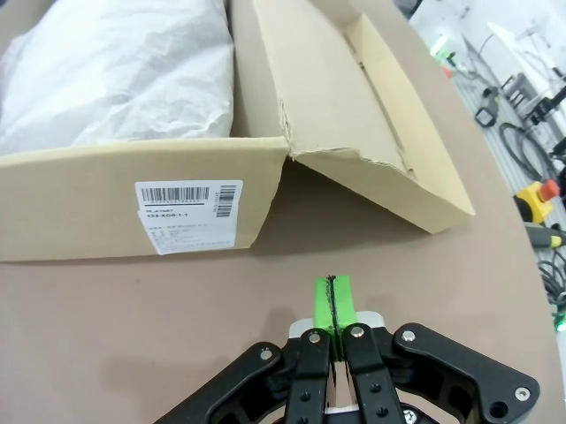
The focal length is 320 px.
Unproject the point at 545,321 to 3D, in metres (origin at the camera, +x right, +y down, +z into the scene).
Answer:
(0.319, 0.128, 0.286)

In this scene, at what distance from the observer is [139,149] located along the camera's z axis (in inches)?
4.43

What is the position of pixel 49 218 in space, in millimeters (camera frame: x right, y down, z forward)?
(-124, 1, 138)

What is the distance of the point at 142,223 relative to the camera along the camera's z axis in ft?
0.534

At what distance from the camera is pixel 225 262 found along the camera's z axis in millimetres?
226

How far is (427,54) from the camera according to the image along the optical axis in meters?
0.477

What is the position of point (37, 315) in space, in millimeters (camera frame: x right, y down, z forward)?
(-172, 69, 169)

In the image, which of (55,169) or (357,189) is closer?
(55,169)

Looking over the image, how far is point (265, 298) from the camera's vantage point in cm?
22.2

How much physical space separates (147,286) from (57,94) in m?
0.142

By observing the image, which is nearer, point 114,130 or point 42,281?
point 114,130

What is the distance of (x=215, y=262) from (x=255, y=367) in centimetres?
13.4

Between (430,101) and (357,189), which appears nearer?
(357,189)

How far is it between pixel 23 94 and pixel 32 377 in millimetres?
189

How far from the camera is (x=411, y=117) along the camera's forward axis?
323 mm

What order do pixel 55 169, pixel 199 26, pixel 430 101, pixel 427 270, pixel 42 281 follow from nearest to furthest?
pixel 55 169 < pixel 42 281 < pixel 199 26 < pixel 427 270 < pixel 430 101

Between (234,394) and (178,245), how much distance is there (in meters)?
0.127

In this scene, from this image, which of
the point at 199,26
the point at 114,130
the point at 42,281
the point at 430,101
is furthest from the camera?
the point at 430,101

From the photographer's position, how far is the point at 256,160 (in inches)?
5.20

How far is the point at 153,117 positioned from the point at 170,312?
12.5 centimetres

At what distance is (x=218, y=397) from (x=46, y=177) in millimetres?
111

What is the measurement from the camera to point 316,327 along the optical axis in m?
0.119

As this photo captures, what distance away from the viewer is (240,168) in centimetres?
13.5
